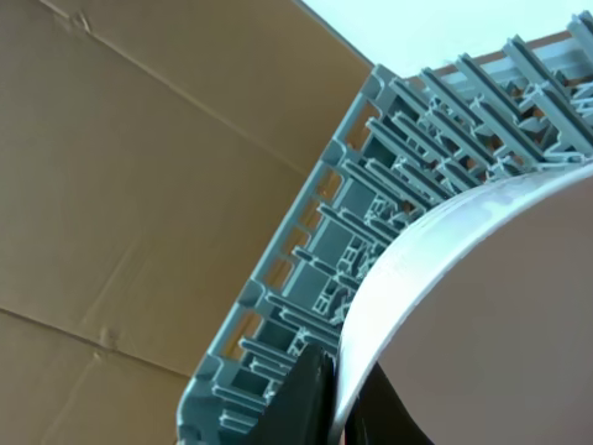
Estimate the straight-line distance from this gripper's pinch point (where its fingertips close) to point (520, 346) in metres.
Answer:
0.060

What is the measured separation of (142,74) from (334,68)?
0.285 meters

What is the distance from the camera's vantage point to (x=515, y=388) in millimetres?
115

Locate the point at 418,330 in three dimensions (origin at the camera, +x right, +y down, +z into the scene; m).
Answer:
(0.033, 0.029, 0.107)

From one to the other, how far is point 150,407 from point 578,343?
657mm

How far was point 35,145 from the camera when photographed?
21.04 inches

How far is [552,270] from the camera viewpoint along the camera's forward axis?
101 mm

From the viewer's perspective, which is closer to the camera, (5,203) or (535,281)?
(535,281)

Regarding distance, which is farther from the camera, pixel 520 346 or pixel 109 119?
pixel 109 119

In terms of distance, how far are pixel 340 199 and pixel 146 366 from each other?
15.69 inches

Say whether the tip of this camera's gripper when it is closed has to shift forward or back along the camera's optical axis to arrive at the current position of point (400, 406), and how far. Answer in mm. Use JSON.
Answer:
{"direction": "back", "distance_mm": 32}

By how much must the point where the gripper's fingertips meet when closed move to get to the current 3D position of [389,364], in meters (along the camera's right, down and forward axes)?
(0.019, 0.005, 0.014)

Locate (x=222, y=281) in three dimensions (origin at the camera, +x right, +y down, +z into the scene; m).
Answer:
(-0.113, 0.092, 0.640)

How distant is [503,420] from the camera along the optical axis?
118 millimetres

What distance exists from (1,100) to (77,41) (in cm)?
11.5

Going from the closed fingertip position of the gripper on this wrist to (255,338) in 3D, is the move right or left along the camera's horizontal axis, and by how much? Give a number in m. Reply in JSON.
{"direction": "left", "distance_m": 0.053}

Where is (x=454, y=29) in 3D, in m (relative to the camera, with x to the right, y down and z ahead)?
(0.190, -0.233, 0.468)

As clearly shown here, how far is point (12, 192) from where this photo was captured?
21.06 inches

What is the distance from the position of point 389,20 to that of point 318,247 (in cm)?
32.2

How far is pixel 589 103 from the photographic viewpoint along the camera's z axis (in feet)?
0.914

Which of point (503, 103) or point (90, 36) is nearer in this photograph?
point (503, 103)

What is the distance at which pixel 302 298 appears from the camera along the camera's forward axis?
1.540 ft

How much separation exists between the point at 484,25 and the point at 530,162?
0.222 m

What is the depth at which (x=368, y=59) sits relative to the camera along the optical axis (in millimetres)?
657

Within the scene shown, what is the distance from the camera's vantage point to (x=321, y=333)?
42.8cm

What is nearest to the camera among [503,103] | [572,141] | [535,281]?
[535,281]

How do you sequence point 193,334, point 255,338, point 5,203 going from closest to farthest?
point 255,338, point 5,203, point 193,334
